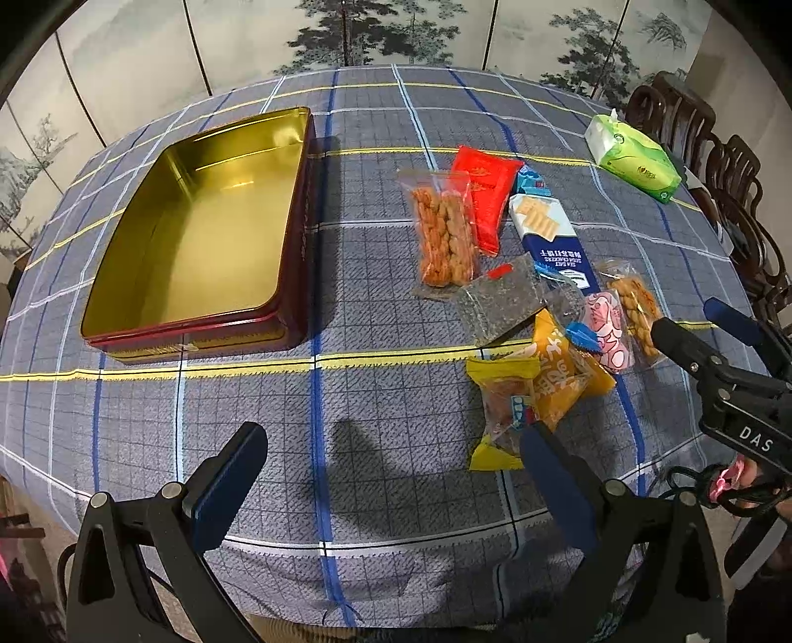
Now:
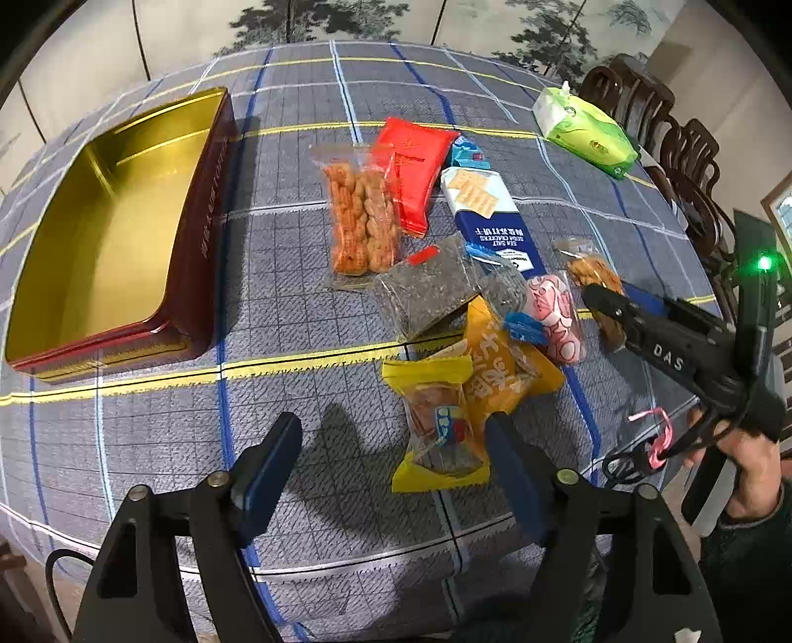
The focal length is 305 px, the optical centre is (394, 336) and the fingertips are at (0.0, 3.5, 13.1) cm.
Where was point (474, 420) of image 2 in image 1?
[540, 411]
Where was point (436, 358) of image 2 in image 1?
[510, 359]
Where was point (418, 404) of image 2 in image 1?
[496, 393]
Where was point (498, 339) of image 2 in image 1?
[561, 344]
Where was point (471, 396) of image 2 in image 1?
[537, 393]
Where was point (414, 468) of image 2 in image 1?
[489, 449]
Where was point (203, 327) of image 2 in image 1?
[298, 321]
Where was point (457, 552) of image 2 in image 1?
[515, 535]
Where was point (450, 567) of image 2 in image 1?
[507, 549]
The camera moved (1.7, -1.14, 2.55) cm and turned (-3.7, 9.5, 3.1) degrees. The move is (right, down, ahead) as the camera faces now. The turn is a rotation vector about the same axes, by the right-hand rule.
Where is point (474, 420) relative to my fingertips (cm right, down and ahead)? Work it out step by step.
In image 1: (540, 411)
Lens distortion: too large to triangulate
Depth ≈ 13.7 cm
Right of the camera ≈ 3.8 cm
Down from the camera ≈ 4.0 cm
Offset = (right, down, depth) − fingertips = (3.8, 4.0, 13.7) − (0.0, 3.5, 13.1) = (3.8, 0.5, 0.6) cm
Between the fingers? maybe
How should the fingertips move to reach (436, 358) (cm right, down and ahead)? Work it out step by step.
In image 1: (510, 359)
Lens distortion: small
Without the rotation = (510, 359) rotated by (3.7, -9.5, -3.1) degrees = (455, 334)
Disparity in y = 334 − 358 = -24 px
Pixels from centre = 334 − 336 = -2 px
Depth = (focal length × move down − pixels from centre × move ahead) ÷ disparity = (305 × (-1.14) − (-2) × 2.55) ÷ (-24) = (-347.7 − (-5.1)) ÷ (-24) = -342.6 ÷ (-24) = 14.3 cm
Right of the camera = (x − centre x) × depth ÷ focal length = (436 − 394) × 14.3 ÷ 305 = 2.0 cm
Down from the camera = (y − centre y) × depth ÷ focal length = (358 − 336) × 14.3 ÷ 305 = 1.0 cm
Offset = (right, down, depth) − fingertips = (2.0, 1.0, 14.3) − (0.0, 3.5, 13.1) = (2.0, -2.5, 1.2) cm
Between the fingers? no
